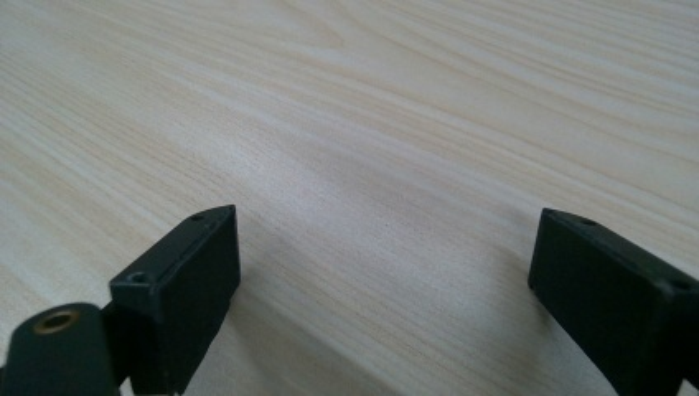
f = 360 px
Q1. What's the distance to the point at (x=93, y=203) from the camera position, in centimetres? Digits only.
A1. 11.7

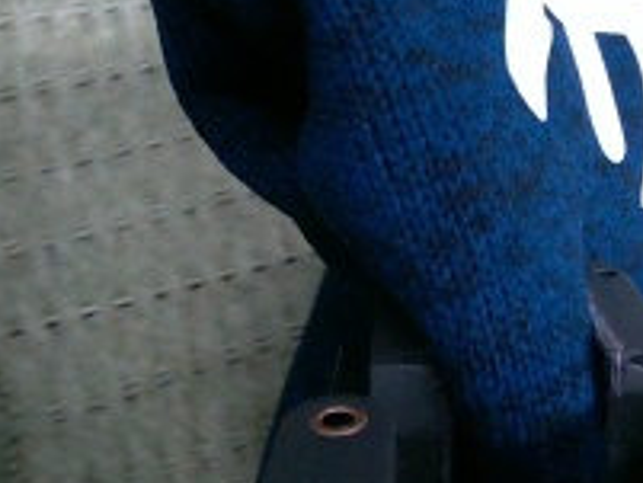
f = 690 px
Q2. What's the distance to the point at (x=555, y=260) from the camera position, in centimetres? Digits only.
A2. 7.9

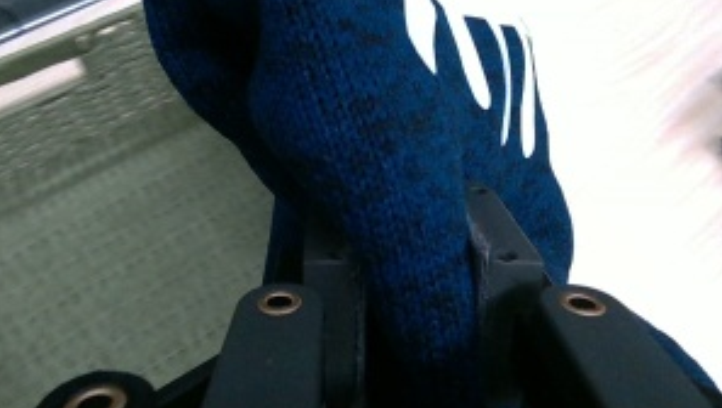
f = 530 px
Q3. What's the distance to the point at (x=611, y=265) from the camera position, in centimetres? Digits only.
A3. 44.3

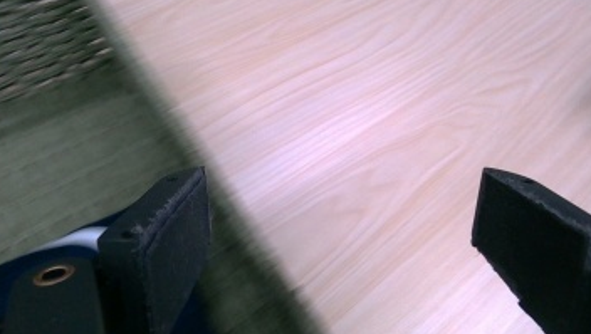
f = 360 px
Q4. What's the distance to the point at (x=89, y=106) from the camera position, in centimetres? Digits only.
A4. 29.1

